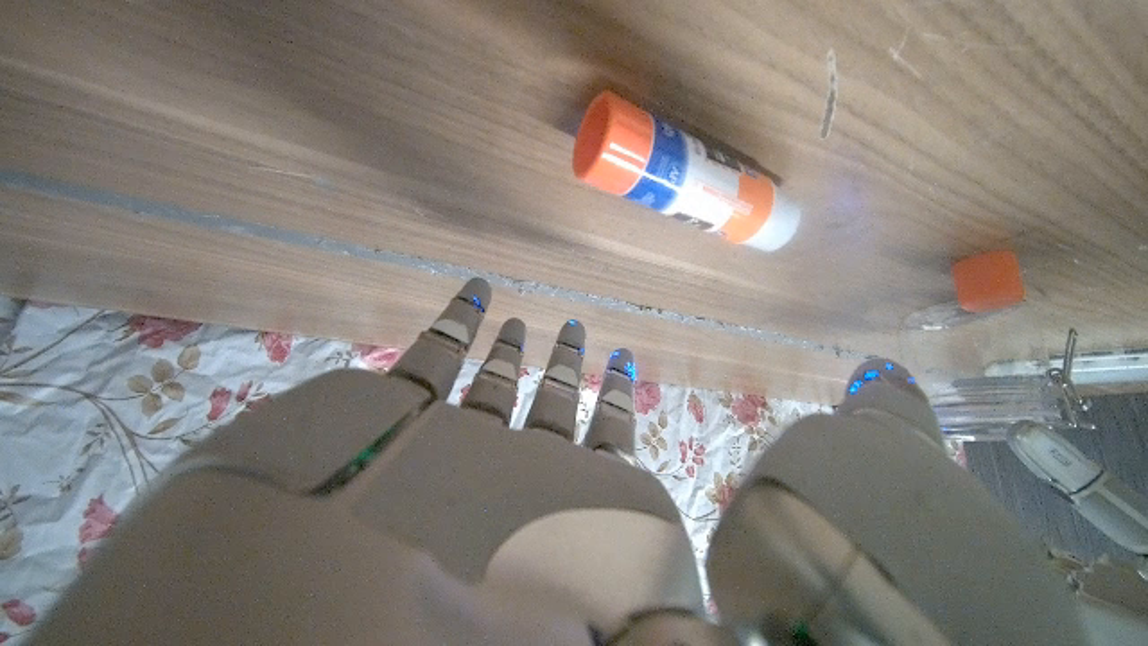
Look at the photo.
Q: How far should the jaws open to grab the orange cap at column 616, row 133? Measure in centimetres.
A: 2.5 cm
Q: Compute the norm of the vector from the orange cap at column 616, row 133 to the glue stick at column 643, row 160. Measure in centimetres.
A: 1.2 cm
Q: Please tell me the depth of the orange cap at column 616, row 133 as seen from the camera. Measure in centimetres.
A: 12.3 cm
